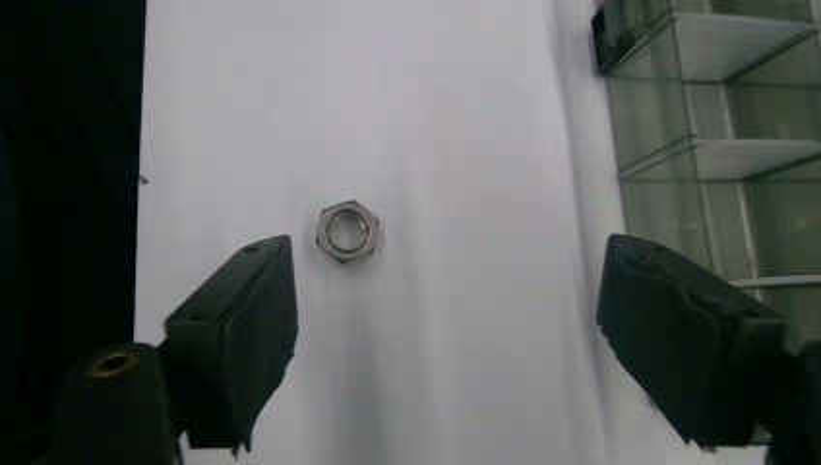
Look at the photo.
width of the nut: 2.3 cm
